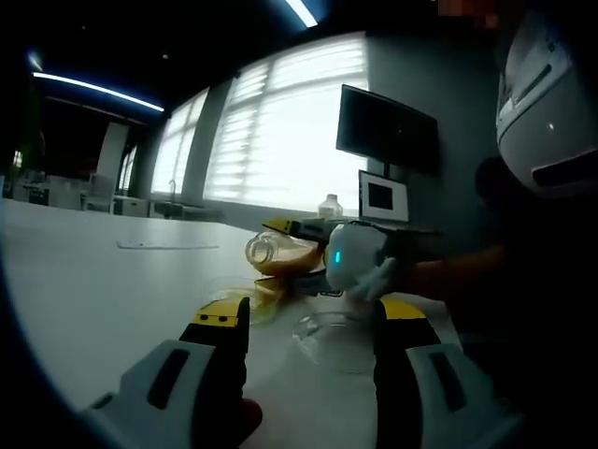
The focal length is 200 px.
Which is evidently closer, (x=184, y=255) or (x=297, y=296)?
(x=297, y=296)

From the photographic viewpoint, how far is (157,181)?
9.691 ft

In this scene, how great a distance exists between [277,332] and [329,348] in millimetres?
57

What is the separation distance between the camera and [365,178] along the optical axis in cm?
93.5

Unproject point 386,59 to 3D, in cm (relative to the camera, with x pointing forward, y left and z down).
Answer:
(121.7, -69.3, -137.2)

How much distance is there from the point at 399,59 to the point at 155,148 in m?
4.696

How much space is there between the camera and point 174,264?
1.058 feet

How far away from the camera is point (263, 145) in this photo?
172.4 centimetres

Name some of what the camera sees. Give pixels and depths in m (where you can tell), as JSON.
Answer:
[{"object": "dark monitor", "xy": [386, 129], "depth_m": 0.887}, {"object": "clear Petri dish lid", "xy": [331, 334]}, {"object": "bright blinded windows", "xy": [280, 122]}]

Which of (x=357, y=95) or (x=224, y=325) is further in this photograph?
(x=357, y=95)

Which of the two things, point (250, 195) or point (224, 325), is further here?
point (250, 195)

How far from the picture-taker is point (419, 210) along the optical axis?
3.481 feet

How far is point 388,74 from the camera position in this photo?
1.204 meters

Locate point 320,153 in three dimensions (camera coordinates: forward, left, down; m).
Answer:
(1.446, -0.107, -0.477)

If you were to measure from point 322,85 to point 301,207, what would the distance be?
3.692ft

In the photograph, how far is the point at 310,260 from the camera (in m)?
0.279

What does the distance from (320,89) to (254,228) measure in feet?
4.468

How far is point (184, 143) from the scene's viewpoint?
2547mm
